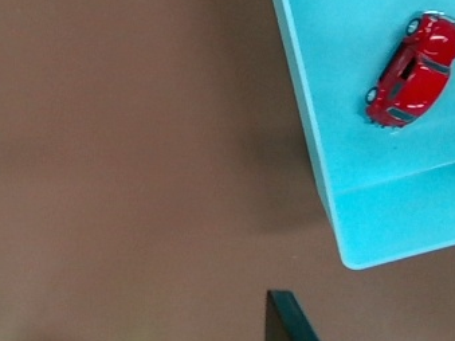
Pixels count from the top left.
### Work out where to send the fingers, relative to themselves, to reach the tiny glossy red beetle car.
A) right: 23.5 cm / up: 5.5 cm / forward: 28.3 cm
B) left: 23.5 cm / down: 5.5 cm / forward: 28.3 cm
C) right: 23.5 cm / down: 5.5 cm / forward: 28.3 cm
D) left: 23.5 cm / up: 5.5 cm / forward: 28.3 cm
A) right: 23.5 cm / up: 5.5 cm / forward: 28.3 cm

